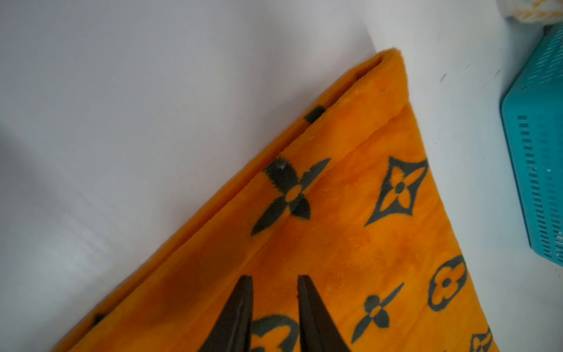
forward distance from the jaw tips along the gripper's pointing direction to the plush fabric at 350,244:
4 cm
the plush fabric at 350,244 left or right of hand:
right
